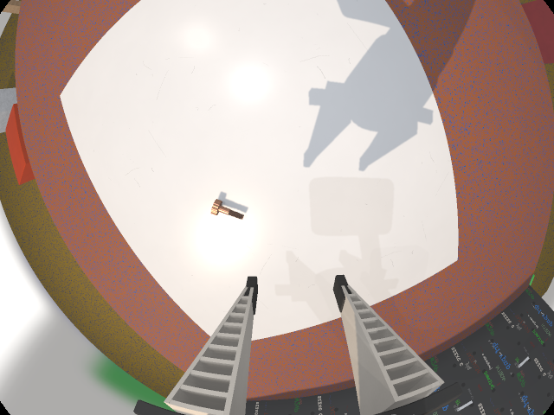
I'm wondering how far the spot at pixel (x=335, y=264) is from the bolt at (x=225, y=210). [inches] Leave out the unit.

5

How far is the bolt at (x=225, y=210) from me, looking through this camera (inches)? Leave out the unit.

7

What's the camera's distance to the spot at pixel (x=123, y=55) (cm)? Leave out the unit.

14

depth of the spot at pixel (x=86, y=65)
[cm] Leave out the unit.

14

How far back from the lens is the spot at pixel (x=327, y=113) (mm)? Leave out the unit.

158

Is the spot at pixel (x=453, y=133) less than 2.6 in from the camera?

Nope.

